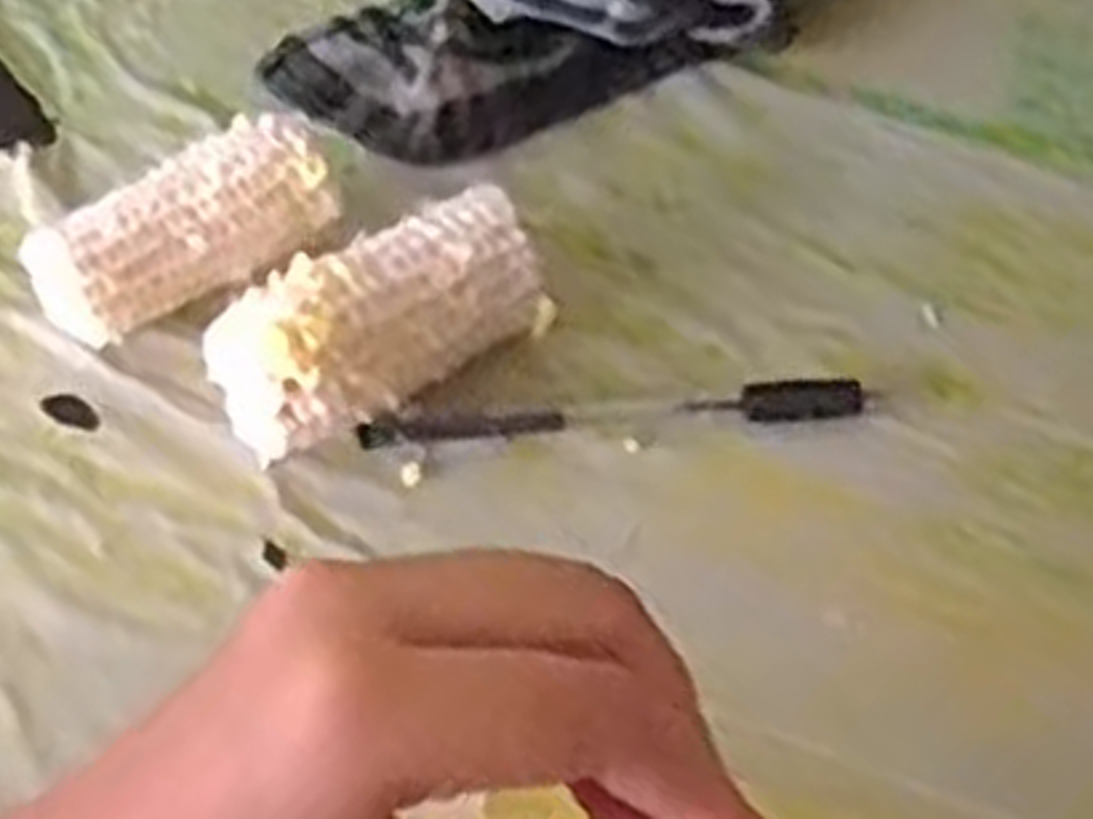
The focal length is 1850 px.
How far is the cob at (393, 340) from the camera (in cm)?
46.7
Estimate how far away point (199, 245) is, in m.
0.471
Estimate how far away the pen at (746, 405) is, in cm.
47.1
